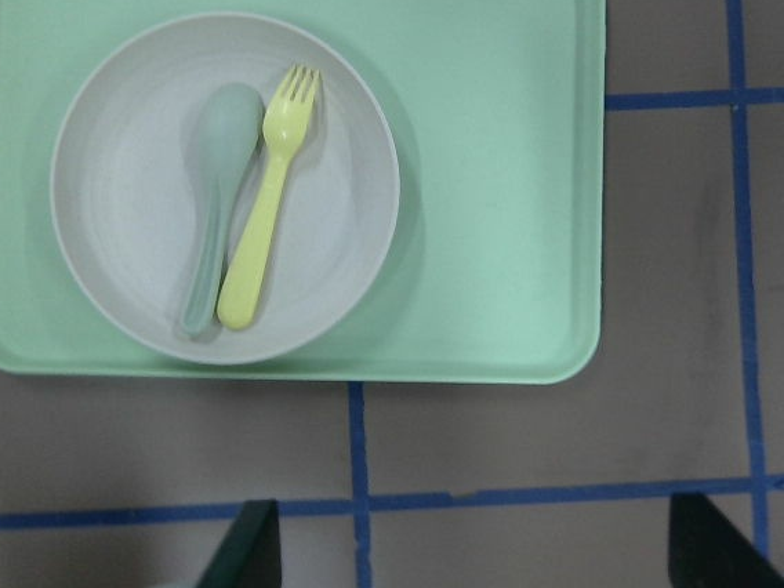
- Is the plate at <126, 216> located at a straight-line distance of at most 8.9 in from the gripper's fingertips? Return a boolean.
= False
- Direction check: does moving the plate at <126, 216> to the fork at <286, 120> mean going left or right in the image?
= right
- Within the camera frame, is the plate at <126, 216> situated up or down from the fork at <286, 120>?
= down
